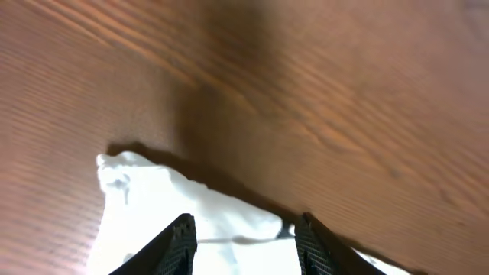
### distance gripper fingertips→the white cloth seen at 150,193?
roughly 13.5 cm

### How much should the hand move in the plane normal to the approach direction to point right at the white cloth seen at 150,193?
left by 7.9 cm / down by 5.9 cm

